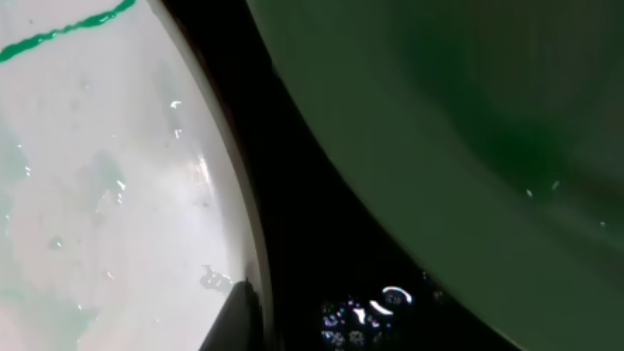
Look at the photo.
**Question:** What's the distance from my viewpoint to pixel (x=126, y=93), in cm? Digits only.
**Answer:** 8.8

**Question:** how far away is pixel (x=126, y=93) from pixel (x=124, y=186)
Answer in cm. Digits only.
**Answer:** 2.1

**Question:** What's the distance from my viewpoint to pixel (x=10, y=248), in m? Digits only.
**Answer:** 0.111

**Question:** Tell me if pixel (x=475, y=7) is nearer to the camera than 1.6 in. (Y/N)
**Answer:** N

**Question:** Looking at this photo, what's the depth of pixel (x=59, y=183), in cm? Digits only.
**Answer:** 10.0

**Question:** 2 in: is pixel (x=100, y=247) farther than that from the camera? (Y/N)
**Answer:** Y

